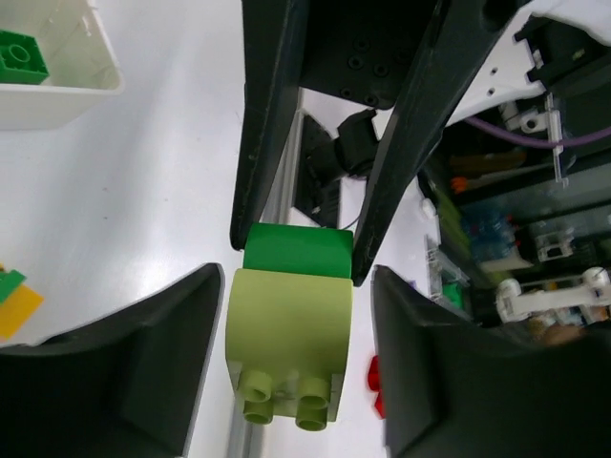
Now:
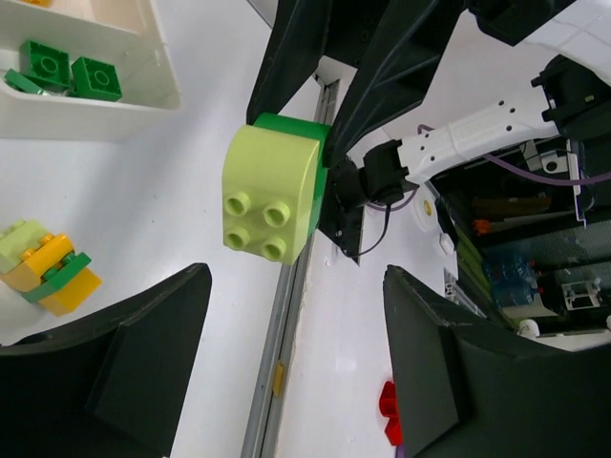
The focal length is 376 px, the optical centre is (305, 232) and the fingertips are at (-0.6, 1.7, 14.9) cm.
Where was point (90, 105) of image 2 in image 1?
[8, 91]
